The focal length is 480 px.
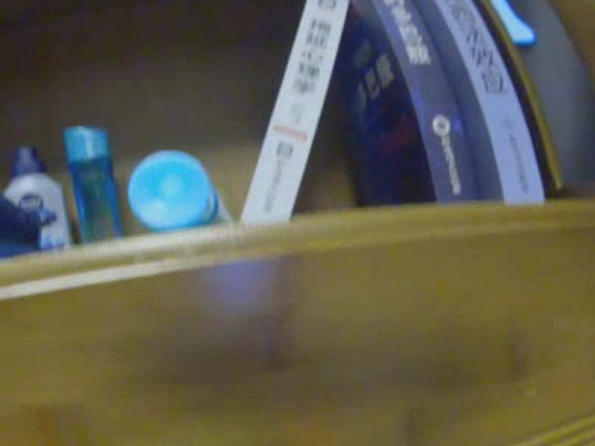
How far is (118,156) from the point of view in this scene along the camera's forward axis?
55.9 centimetres

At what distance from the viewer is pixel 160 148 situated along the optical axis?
0.572 m

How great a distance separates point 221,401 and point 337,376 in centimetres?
3.4

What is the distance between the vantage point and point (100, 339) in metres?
0.112

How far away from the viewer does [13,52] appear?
1.786ft

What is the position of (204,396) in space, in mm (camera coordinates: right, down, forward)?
(-24, 53, 118)

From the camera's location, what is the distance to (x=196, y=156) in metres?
0.579

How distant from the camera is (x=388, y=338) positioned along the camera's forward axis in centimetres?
13.3

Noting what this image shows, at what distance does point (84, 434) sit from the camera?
109 millimetres

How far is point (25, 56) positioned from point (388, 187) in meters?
0.507

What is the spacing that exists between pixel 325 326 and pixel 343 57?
1.259ft

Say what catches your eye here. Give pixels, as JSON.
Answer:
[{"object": "countertop", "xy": [266, 234]}, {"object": "round blue lid", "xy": [171, 191]}, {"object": "white box", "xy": [298, 106]}]

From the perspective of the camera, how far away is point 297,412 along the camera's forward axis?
0.125m

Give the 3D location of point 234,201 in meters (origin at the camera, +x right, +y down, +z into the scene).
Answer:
(-0.074, -0.030, 0.576)

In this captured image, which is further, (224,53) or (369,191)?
(224,53)

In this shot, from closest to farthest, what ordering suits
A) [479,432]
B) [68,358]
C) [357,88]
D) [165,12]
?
[68,358]
[479,432]
[357,88]
[165,12]

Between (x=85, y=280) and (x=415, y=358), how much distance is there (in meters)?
0.096

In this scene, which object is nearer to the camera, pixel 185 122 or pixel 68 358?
pixel 68 358
